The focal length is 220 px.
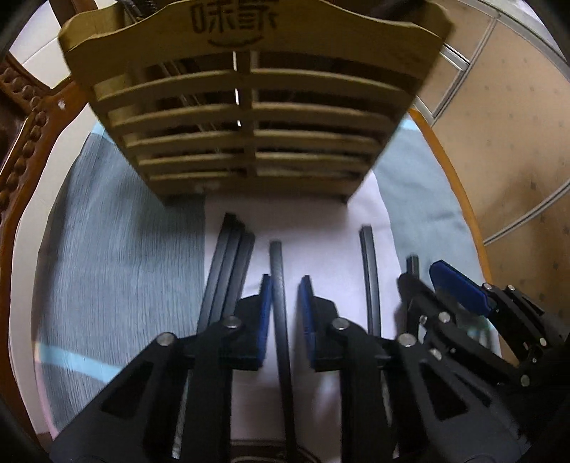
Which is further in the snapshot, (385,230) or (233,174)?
(385,230)

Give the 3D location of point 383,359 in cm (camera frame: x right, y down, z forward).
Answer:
(3.5, 4.7, 6.2)

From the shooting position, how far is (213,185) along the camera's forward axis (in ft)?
0.414

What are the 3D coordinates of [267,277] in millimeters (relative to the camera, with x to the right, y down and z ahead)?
(-10, 29, 123)

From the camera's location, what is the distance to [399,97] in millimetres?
68

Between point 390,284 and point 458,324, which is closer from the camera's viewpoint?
point 458,324

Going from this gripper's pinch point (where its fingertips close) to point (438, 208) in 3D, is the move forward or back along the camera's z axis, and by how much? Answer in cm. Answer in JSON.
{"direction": "forward", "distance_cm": 2.4}

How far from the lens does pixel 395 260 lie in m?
0.137

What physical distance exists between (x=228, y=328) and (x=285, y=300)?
5.5 centimetres

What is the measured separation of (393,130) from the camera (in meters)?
0.087

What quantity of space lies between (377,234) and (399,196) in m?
0.041

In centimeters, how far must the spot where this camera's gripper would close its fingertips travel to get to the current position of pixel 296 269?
1.1

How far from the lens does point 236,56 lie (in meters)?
0.053

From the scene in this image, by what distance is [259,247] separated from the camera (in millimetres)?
135

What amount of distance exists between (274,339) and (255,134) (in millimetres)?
108

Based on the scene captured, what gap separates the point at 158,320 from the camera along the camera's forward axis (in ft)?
0.359

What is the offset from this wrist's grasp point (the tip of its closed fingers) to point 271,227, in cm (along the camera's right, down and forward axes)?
(-0.9, -3.5, 1.0)

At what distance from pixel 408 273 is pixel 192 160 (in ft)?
0.472

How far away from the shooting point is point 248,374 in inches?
4.04

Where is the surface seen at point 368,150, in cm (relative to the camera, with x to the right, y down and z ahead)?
(4.2, -3.9, 10.2)

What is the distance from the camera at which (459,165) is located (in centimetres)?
45.9

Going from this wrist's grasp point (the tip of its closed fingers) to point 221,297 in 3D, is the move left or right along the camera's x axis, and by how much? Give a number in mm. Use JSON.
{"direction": "left", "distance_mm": 37}

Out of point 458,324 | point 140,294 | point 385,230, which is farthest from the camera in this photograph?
point 385,230

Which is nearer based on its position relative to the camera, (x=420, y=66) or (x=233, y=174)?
(x=420, y=66)

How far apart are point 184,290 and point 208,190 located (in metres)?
0.064

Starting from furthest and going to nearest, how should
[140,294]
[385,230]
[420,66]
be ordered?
[385,230]
[140,294]
[420,66]

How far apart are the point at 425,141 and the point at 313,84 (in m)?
0.186
